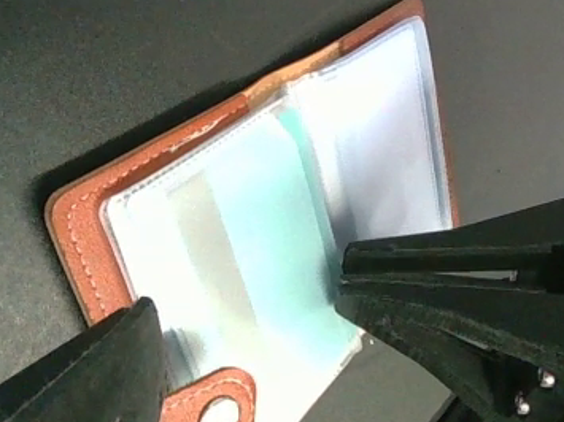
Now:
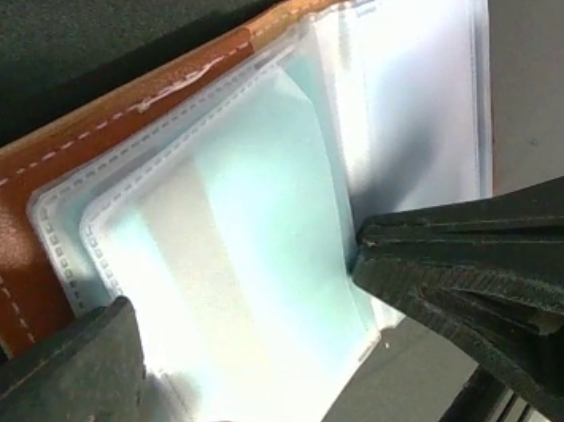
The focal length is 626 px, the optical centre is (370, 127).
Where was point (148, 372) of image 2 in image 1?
[174, 331]
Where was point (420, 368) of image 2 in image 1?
[407, 368]
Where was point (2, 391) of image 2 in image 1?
on the gripper
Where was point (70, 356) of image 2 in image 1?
on the gripper
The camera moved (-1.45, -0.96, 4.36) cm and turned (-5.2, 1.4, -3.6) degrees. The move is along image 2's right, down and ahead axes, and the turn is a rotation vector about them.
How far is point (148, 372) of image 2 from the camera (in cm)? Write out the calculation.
Same point in image 1: (174, 331)
Lens distortion: small
Without the rotation = (174, 331) rotated by (5.2, -1.4, 3.6) degrees = (152, 258)
Parallax in y = 258 − 372 = -114 px
Pixels from centre = 258 − 127 = 131 px
Depth = (focal length × move down − pixels from centre × move ahead) ÷ parallax = (626 × (-0.96) − 131 × 4.36) ÷ (-114) = (-600.96 − 571.16) ÷ (-114) = -1172.12 ÷ (-114) = 10.3 cm
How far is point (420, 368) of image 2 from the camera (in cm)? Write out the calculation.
Same point in image 1: (407, 368)
Lens distortion: small
Without the rotation = (407, 368) rotated by (5.2, -1.4, 3.6) degrees = (378, 306)
Parallax in y = 306 − 368 = -62 px
Pixels from centre = 306 − 127 = 179 px
Depth = (focal length × move down − pixels from centre × move ahead) ÷ parallax = (626 × (-0.96) − 179 × 4.36) ÷ (-62) = (-600.96 − 780.44) ÷ (-62) = -1381.4 ÷ (-62) = 22.3 cm
